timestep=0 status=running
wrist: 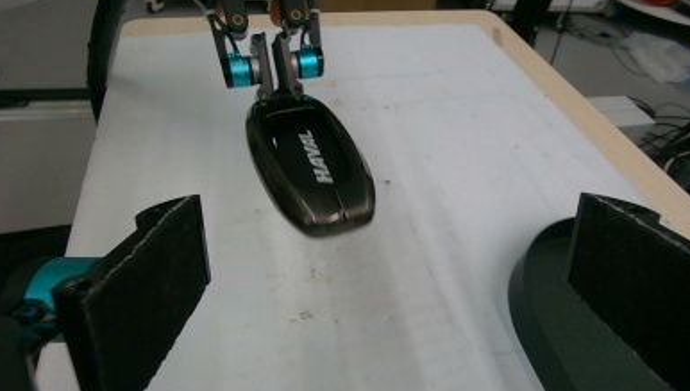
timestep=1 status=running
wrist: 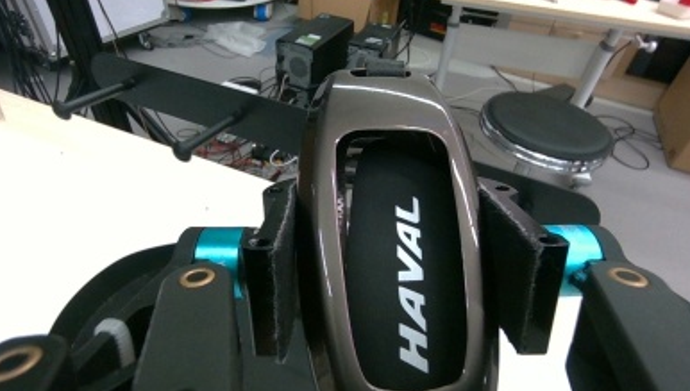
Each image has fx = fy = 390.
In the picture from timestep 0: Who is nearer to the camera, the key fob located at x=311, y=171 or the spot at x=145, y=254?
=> The spot at x=145, y=254.
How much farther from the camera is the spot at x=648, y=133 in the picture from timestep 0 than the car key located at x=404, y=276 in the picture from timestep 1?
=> 138.1 centimeters.
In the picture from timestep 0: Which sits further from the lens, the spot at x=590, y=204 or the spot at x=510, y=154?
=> The spot at x=510, y=154.
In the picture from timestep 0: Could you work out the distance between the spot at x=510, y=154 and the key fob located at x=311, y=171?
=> 31.2 centimeters.
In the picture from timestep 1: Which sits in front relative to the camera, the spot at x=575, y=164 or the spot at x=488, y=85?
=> The spot at x=575, y=164.
